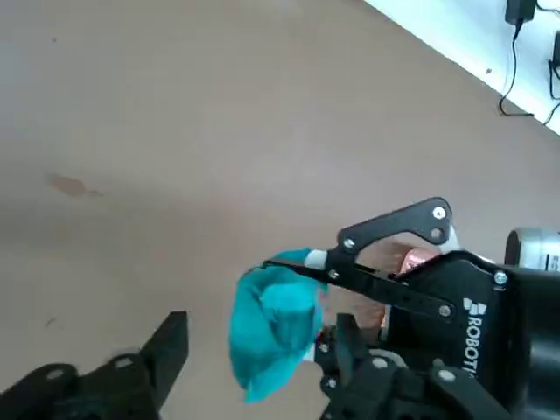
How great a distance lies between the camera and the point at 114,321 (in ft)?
1.754

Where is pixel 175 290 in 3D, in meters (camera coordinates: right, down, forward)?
(-0.177, 0.127, 0.565)

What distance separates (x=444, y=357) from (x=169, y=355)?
122 mm

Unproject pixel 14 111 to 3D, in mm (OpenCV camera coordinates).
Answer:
(-356, -138, 449)

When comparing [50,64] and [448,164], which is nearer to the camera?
[50,64]

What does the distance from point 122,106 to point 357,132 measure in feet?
1.360

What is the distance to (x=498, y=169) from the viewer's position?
827 millimetres

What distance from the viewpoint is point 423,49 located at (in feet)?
2.265

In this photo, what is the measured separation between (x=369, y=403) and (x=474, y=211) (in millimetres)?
865

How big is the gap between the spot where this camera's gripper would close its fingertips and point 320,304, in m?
0.029

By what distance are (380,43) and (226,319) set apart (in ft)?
1.955

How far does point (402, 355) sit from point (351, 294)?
0.562m

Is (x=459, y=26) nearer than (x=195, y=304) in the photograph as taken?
No

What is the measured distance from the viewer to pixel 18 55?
443 mm

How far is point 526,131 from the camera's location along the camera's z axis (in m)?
0.850

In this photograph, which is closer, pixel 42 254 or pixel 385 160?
pixel 42 254

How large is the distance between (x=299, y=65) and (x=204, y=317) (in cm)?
47.1

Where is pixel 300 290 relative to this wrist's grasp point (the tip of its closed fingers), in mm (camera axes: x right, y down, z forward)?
(17, -16, 1)

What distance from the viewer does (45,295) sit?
493mm

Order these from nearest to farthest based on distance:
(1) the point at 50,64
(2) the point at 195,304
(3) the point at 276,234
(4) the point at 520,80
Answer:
1. (1) the point at 50,64
2. (2) the point at 195,304
3. (3) the point at 276,234
4. (4) the point at 520,80

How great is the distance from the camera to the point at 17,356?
19.32 inches

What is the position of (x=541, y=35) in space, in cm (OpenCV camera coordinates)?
(63.2, -43.7, 82.2)

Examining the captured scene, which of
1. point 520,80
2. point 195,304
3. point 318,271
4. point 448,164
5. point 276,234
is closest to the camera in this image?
point 318,271

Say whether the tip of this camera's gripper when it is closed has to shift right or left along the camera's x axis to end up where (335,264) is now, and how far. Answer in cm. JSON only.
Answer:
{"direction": "right", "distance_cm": 3.5}

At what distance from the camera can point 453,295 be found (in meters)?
0.157

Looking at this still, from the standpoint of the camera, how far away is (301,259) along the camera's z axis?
0.172 metres

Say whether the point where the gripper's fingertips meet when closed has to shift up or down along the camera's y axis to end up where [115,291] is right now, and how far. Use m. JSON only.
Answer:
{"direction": "down", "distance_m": 0.070}
